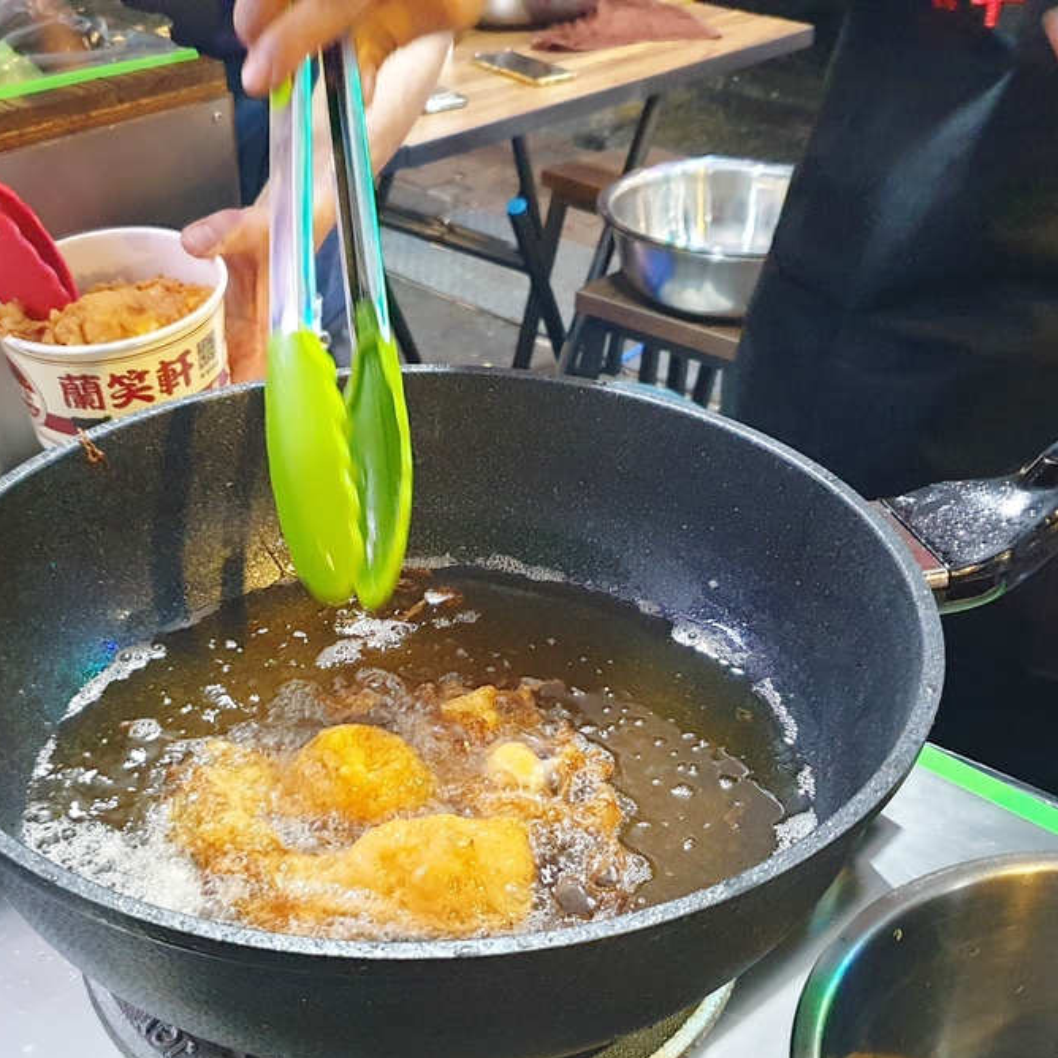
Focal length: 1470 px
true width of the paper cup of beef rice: 11cm
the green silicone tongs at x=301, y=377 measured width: 5cm
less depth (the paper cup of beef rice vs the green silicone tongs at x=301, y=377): the green silicone tongs
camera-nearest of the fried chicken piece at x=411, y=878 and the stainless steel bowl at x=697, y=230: the fried chicken piece
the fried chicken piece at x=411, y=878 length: 10cm
